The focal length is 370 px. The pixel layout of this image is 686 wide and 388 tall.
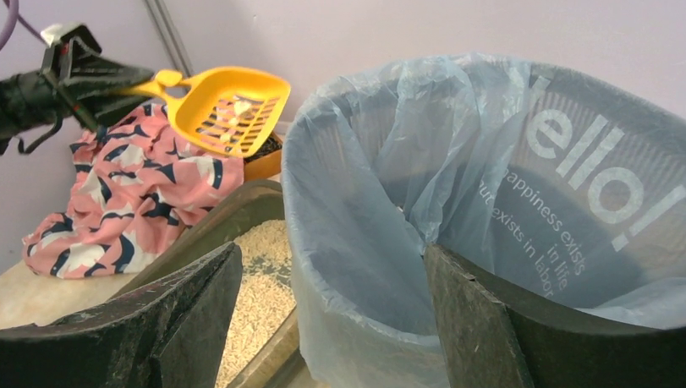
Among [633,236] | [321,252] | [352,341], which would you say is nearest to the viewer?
[352,341]

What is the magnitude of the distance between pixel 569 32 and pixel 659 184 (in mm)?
377

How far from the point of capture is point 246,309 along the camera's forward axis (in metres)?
0.497

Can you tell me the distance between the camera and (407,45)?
0.635 metres

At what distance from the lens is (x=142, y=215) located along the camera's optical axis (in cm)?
60.7

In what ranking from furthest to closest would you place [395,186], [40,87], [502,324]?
[40,87]
[395,186]
[502,324]

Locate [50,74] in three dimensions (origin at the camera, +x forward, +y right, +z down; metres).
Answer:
(0.369, -0.296, -0.120)

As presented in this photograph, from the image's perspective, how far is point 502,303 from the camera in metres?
0.083

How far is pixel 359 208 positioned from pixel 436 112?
10.6cm

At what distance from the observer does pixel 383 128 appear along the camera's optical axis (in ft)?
1.058

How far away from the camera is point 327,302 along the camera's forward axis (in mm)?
164

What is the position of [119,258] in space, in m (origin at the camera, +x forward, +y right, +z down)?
(0.598, -0.367, 0.106)

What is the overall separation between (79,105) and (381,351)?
1.353 ft

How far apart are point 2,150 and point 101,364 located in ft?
1.671

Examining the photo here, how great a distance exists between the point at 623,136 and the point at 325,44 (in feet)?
1.862

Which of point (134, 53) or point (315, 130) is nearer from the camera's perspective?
point (315, 130)

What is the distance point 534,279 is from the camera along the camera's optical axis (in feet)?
1.061

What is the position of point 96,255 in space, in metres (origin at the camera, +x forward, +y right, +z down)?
(0.611, -0.415, 0.104)

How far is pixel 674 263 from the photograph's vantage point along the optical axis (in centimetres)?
21.4

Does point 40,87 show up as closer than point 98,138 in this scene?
Yes

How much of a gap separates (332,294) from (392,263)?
18.4 cm

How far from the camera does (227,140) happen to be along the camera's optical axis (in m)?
0.358

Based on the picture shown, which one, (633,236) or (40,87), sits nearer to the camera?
(633,236)
